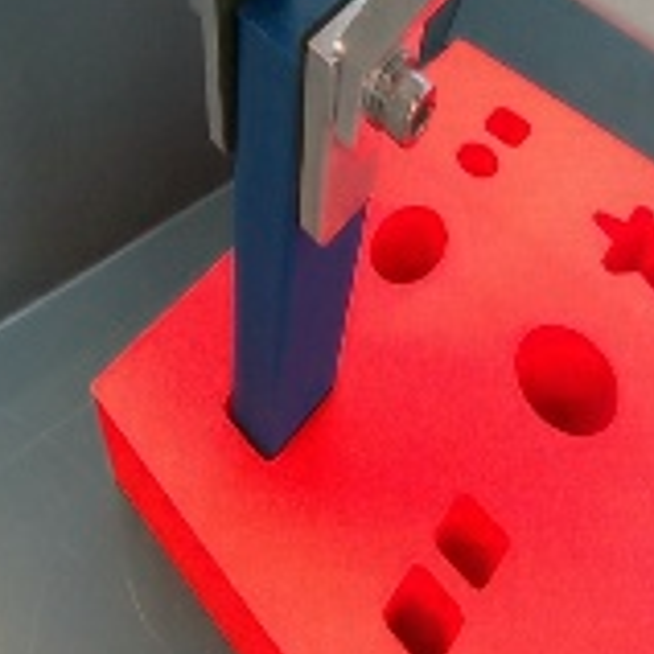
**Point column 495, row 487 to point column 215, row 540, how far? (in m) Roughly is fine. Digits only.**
0.09

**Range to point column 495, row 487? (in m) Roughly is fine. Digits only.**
0.21

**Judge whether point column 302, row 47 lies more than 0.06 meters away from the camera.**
yes

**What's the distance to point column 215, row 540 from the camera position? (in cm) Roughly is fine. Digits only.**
20

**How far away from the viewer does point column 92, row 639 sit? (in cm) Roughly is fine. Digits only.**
23

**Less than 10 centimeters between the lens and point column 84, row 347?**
no

